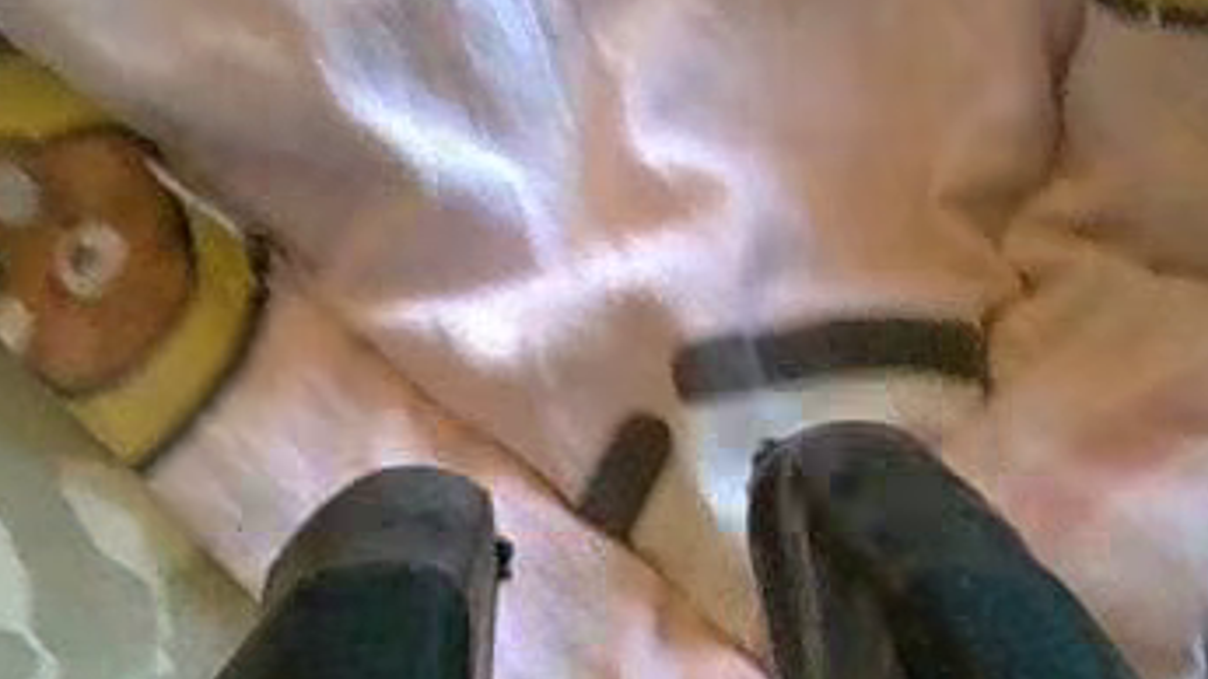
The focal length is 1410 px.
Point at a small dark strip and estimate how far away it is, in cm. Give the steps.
Location: (852, 344)
Opposite edges: (673, 366), (980, 347)
Size in pixels = sqrt((980 - 673)^2 + (366 - 347)^2) = 308 px
Physical size: about 5.0 cm
Distance = focal length * physical size / size in pixels = 1410 * 5.0 / 308 = 22.9 cm
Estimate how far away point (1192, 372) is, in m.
0.213
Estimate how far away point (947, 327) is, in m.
0.226
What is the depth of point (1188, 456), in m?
0.209
